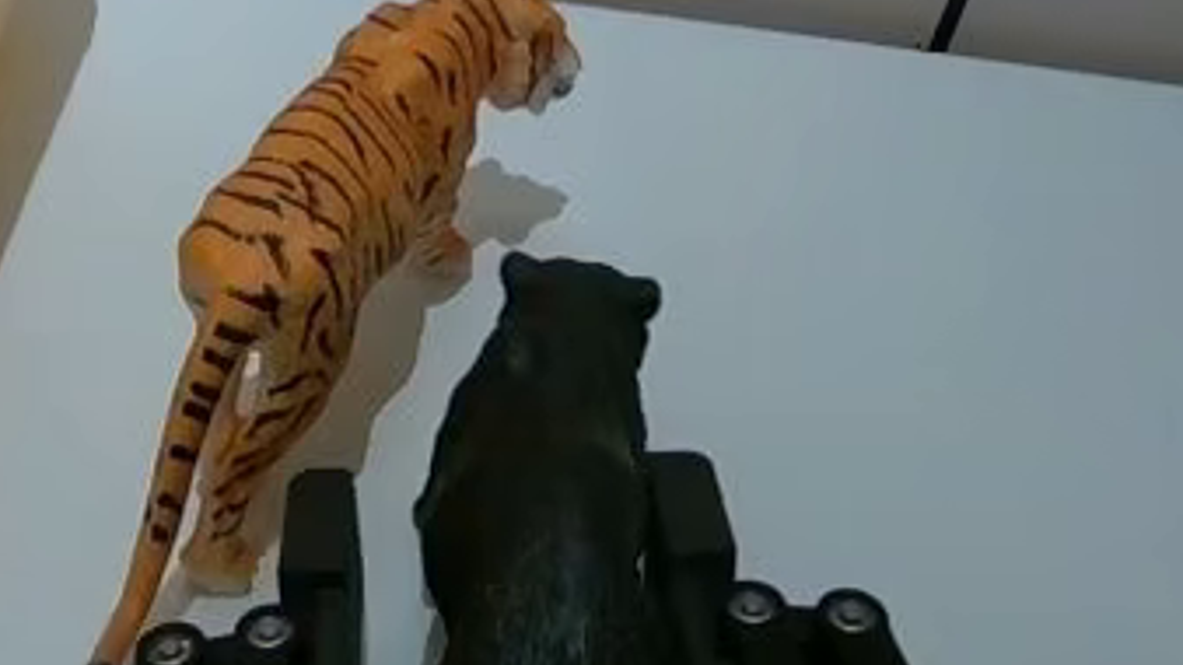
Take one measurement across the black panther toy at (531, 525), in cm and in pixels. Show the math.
Physical size ≈ 2.6 cm
Edge pixels: (418, 529), (649, 522)
Size in the image = sqrt((649 - 418)^2 + (529 - 522)^2) = 231 px
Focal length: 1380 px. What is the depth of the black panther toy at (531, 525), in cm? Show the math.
Distance from the camera = focal length * physical size / size in the image = 1380 * 2.6 / 231 = 15.5 cm
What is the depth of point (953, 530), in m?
0.23
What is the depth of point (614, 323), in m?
0.17
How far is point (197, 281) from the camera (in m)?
0.17
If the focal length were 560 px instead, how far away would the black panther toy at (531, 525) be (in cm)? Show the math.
Distance from the camera = focal length * physical size / size in the image = 560 * 2.6 / 231 = 6.3 cm
